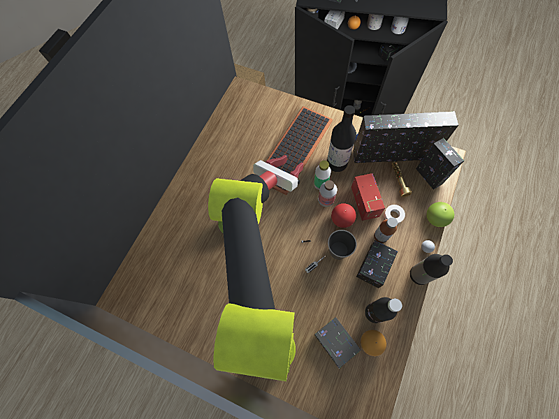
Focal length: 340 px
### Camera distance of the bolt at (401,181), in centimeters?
116.6 cm

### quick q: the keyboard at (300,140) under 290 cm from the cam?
yes

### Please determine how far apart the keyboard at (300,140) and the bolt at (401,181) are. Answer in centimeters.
38.7 cm

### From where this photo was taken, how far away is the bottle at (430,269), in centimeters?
93.0 cm

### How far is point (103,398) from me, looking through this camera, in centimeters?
176.6 cm

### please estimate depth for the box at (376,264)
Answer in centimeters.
103.0 cm

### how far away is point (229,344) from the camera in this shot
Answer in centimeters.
46.2 cm

